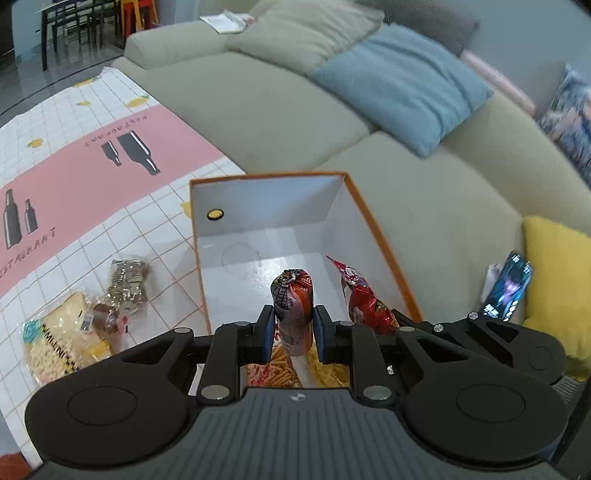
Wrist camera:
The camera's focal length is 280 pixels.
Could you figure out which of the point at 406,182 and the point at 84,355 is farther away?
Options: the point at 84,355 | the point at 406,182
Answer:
the point at 406,182
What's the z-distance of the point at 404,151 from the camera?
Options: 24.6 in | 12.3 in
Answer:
24.6 in
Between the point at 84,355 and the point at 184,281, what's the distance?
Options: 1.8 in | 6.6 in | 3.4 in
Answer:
6.6 in
